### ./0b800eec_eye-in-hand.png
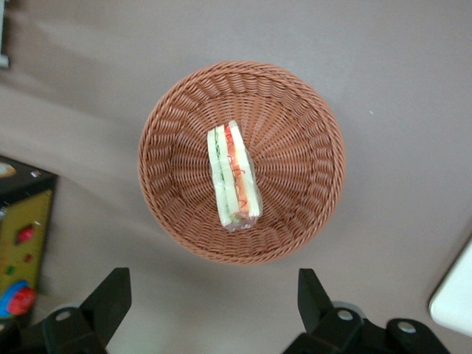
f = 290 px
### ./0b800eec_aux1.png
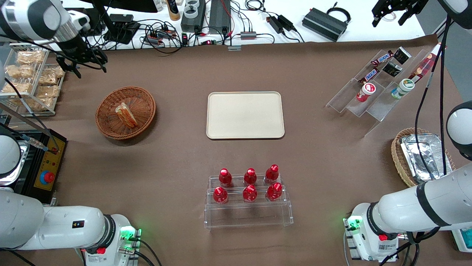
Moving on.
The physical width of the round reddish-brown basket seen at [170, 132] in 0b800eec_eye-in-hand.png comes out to 0.294 m.
